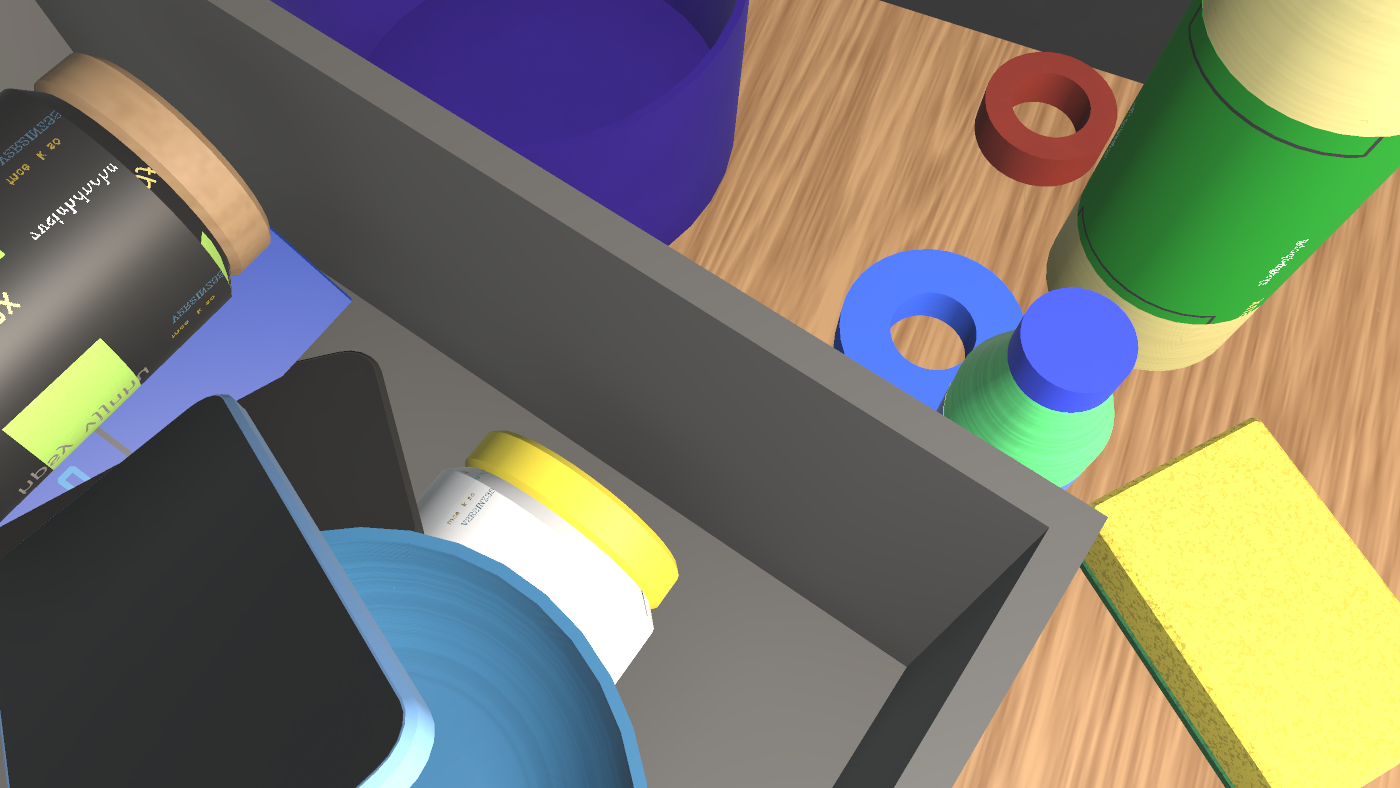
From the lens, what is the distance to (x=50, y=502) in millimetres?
315

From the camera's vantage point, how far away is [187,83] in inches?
14.09

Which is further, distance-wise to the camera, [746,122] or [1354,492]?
[746,122]

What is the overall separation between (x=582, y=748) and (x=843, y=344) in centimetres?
19.6

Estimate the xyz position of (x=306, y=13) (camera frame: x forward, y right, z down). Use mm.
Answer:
(429, -147, -143)

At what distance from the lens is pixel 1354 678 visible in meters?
0.363

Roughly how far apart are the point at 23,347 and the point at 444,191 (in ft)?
0.340

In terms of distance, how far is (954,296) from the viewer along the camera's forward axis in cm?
43.0

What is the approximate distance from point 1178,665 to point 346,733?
0.916 ft

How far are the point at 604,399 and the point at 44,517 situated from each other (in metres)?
0.159

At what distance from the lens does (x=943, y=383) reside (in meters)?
0.416

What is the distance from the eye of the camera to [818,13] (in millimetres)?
506

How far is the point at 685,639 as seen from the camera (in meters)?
0.394

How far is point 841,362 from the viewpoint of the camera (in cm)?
25.2

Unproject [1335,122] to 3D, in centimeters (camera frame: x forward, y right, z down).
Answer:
(29.9, 16.6, -7.1)

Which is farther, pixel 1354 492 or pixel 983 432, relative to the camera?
pixel 1354 492

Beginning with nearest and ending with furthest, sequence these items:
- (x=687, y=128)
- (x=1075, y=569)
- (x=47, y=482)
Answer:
(x=1075, y=569) → (x=47, y=482) → (x=687, y=128)
